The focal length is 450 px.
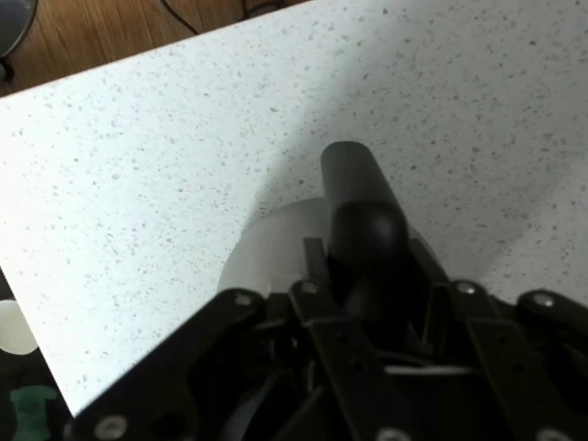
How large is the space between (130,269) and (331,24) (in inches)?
8.50

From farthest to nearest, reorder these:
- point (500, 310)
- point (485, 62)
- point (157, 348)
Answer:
point (485, 62) > point (500, 310) > point (157, 348)

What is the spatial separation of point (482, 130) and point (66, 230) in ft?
0.954

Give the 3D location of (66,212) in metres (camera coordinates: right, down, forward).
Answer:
(-0.161, -0.006, 0.312)

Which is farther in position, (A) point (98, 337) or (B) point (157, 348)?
(A) point (98, 337)

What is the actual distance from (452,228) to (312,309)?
22.0cm

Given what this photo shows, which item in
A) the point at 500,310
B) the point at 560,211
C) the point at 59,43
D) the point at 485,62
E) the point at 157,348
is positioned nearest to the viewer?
the point at 157,348

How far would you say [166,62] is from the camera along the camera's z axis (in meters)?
0.284

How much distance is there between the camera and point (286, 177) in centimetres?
30.2

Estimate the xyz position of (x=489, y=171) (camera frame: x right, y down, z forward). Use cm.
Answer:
(12.7, -3.2, 29.8)

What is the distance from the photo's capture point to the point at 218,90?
288 millimetres

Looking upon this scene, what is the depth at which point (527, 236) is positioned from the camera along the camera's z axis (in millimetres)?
310

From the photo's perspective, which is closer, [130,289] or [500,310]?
[500,310]

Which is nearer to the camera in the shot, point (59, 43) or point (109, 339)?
point (109, 339)

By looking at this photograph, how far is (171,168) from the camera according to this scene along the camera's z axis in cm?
30.2

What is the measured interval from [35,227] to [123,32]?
0.986 metres

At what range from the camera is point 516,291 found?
32.1cm

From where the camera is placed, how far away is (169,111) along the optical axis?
29.2cm

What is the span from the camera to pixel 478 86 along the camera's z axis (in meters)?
0.284

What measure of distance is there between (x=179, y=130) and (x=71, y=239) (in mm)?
115

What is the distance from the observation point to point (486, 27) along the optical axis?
0.902 feet

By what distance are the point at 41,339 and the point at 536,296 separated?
13.68 inches

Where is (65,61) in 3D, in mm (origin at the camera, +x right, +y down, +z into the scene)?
(-598, -416, 1158)
